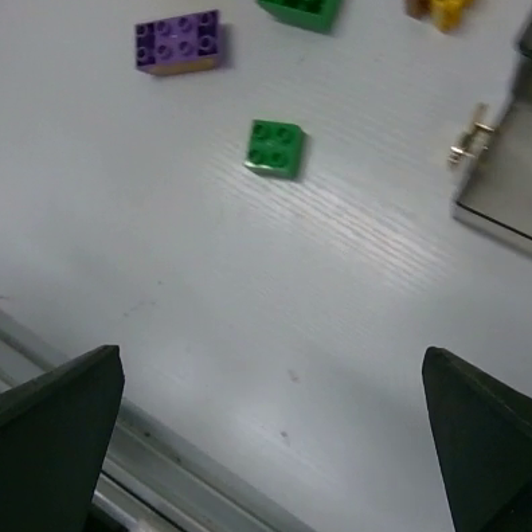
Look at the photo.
Query: Which word wrongly describes where the green lego @ (301, 0) is relative to the purple brick @ (176, 45), left or right?
Result: left
Query: If a tag for the gripper must sit beside it facing the purple brick @ (176, 45), should it go on the gripper's right or left side?
Result: left
Query: Putting the yellow lego @ (445, 8) and the green lego @ (301, 0) in a lunchbox without changing their sideways order in the image, on which side does the yellow lego @ (445, 8) end up: left or right?
Result: right
